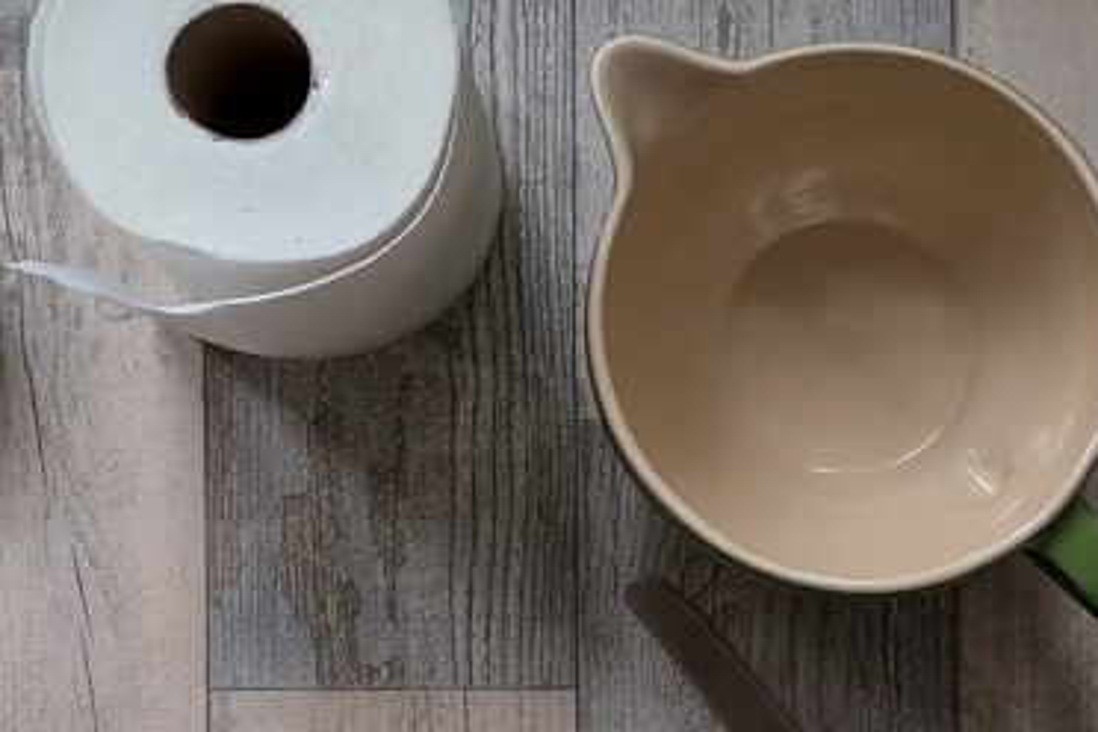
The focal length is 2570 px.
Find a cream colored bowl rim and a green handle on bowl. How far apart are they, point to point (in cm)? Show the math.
Cream colored bowl rim: at (618, 408), depth ≈ 73.1 cm
Green handle on bowl: at (1096, 568), depth ≈ 71.7 cm
Offset across the image ≈ 14.1 cm
Depth offset = 73.1 - 71.7 = 1.4 cm
Total distance = √(offset across the image² + depth offset²) = √(14.1² + 1.4²) = 14.2 cm
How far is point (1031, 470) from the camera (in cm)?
76.3
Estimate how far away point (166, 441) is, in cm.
79.4
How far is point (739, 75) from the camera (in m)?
0.737
